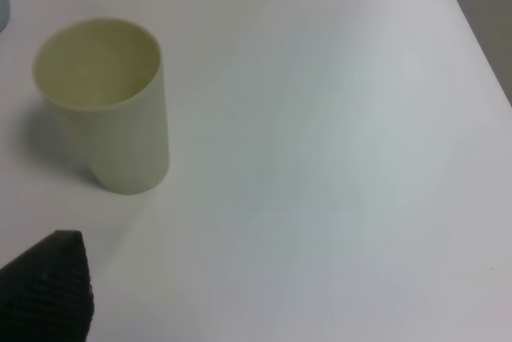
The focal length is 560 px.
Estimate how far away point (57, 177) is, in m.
0.391
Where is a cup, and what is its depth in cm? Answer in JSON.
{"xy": [97, 72], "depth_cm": 35.3}
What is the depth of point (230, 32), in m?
0.499
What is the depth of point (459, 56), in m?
0.508
